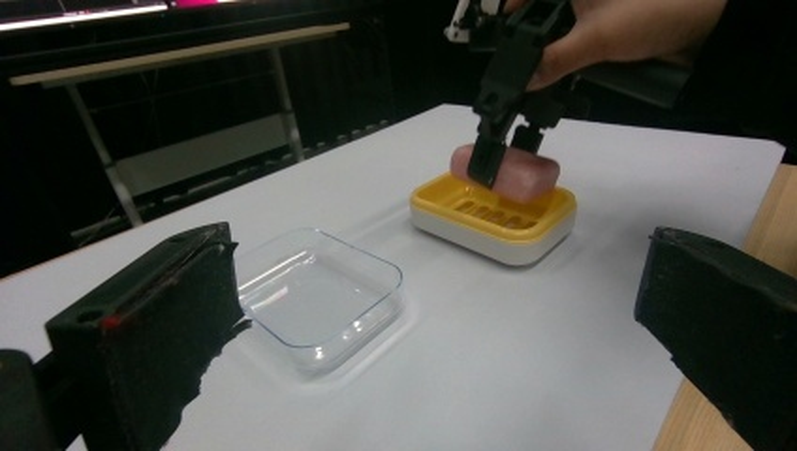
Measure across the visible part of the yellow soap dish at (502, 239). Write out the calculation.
Real size ≈ 13.3 cm
Opposite edges: (413, 210), (570, 230)
Size in the image = √((570 − 413)² + (230 − 210)²) = 158 px
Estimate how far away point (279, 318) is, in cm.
30.2
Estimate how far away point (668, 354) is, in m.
0.238
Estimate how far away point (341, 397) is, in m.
0.237
